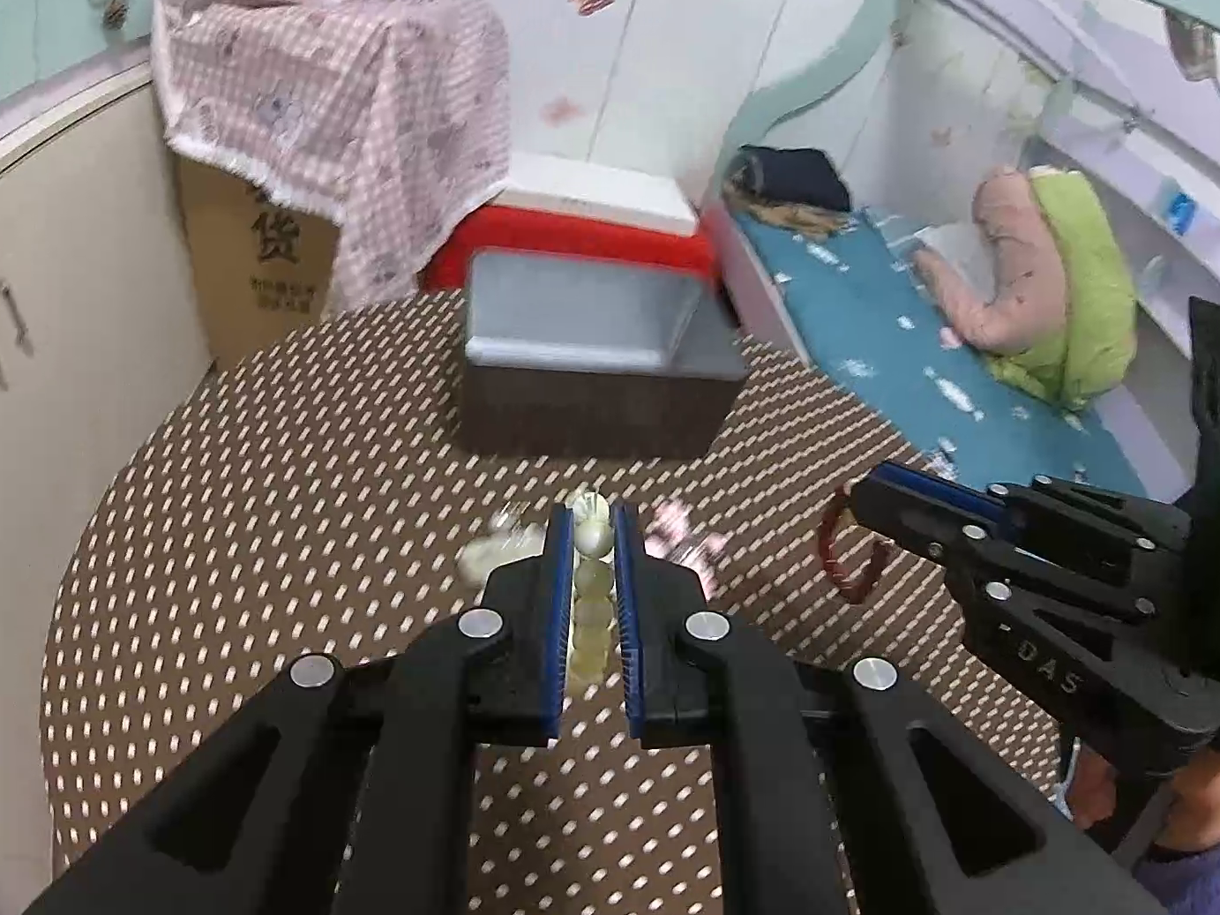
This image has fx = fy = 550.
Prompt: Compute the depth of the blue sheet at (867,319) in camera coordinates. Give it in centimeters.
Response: 113.4 centimeters.

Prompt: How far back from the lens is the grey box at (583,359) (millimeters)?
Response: 250 millimeters.

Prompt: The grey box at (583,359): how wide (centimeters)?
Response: 13.9 centimeters.

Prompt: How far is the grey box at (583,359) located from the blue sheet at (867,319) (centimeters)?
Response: 108.9 centimeters.

